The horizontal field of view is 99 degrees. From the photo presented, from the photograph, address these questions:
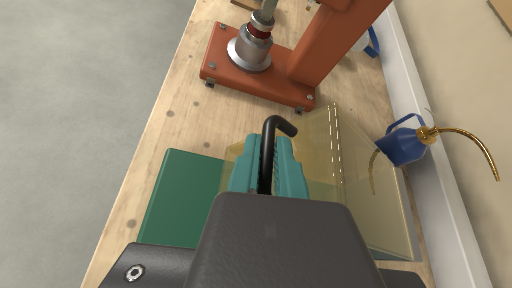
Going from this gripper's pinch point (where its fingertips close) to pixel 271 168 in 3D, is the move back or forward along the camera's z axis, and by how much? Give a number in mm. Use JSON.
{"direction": "back", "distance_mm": 23}

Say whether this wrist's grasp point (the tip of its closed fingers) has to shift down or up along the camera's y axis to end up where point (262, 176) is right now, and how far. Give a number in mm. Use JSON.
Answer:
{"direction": "down", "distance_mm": 20}

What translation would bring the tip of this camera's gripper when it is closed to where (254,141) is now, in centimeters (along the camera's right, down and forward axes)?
(-1.0, -0.2, -1.8)

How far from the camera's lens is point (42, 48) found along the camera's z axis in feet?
4.204

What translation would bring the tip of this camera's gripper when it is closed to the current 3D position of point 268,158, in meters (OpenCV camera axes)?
(-0.001, 0.009, -0.022)

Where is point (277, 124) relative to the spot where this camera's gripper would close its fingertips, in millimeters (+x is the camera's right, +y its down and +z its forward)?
(7, -15, -2)

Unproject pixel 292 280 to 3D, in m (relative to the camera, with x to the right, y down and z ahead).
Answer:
(0.005, 0.020, 0.032)

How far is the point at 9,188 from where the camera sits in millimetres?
967

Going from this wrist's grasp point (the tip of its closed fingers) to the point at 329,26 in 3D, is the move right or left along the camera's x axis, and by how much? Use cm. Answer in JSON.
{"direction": "right", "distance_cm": 11.7}

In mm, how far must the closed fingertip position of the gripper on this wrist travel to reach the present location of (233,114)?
283

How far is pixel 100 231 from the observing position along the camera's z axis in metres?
1.009

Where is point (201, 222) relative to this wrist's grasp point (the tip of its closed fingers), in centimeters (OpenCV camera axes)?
(-8.1, 10.4, 12.0)

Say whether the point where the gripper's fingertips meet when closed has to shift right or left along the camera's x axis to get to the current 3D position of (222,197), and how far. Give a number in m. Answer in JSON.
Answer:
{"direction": "left", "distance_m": 0.016}

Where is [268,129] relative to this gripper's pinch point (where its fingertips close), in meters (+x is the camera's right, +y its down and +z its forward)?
(0.000, -0.011, -0.011)

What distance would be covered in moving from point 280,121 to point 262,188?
5.8cm

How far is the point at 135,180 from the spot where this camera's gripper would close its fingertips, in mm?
256

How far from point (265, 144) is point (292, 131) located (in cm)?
3.8

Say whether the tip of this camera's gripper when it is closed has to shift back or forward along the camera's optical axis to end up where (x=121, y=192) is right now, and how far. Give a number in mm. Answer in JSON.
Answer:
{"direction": "forward", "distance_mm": 148}

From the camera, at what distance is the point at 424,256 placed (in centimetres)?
44.7
